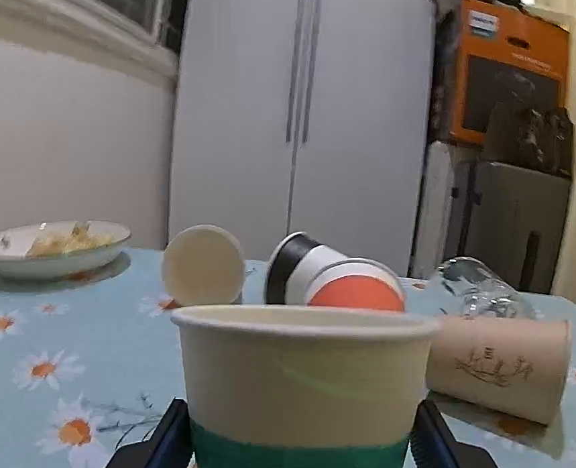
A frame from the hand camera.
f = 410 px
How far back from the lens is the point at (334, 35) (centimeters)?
151.5 centimeters
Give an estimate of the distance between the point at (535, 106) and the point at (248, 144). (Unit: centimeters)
106.3 centimeters
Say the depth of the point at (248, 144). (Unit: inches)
63.6 inches
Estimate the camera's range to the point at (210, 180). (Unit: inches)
65.1 inches
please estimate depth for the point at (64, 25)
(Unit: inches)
32.8 inches
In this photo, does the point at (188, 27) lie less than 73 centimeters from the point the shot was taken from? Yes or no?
No
